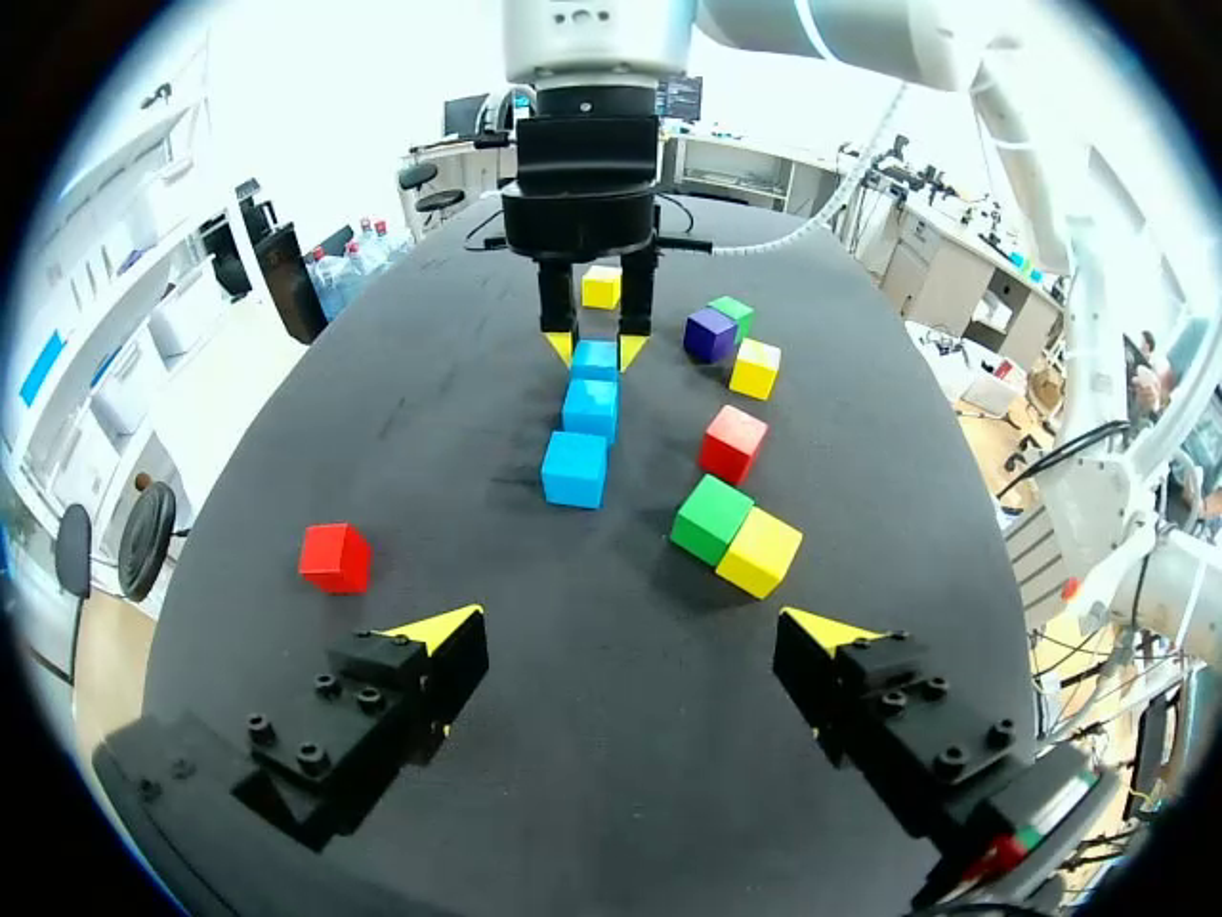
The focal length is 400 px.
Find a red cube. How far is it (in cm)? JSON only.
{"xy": [736, 434], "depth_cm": 22.7}
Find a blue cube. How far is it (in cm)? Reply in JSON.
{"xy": [575, 463], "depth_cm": 21.0}
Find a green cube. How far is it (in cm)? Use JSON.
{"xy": [715, 511], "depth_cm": 19.6}
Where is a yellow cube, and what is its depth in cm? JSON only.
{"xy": [760, 553], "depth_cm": 18.3}
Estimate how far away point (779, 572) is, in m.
0.176
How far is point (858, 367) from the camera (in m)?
0.330
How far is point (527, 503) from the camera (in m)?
0.228
